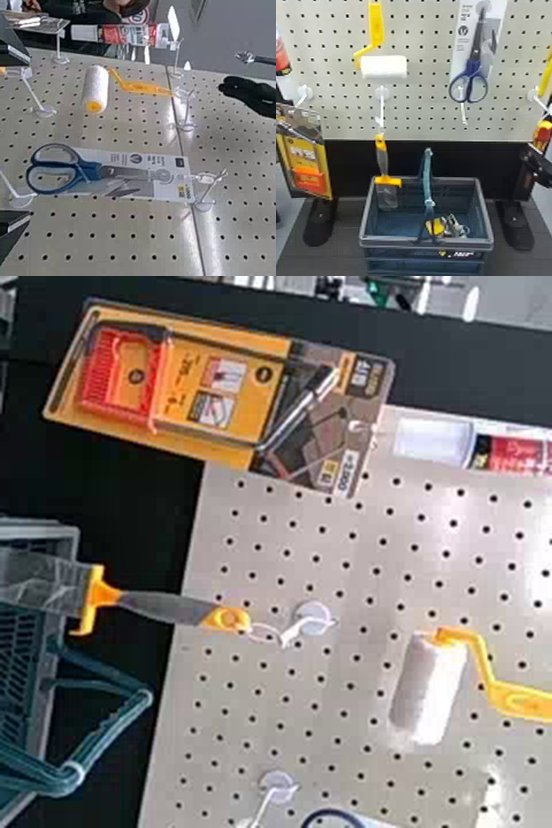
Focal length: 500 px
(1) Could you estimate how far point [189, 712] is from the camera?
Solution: 20.3 inches
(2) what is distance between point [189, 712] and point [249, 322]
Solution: 16.5 inches
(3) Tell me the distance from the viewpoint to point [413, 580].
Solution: 19.4 inches
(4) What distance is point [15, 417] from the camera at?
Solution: 20.8 inches
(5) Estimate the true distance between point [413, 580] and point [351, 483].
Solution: 5.7 inches
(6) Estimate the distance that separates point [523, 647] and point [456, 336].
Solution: 12.3 inches
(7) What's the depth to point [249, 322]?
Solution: 20.9 inches
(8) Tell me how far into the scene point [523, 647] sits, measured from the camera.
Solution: 19.4 inches
